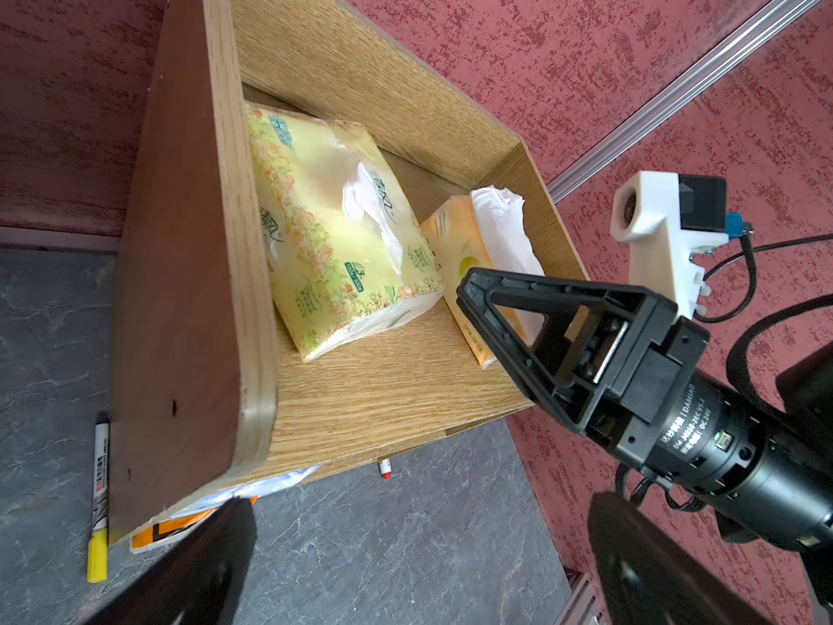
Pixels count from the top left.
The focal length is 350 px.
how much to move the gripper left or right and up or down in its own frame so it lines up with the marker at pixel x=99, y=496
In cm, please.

left: 31.2, down: 21.4

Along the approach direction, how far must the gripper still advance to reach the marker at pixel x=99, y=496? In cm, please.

16.6

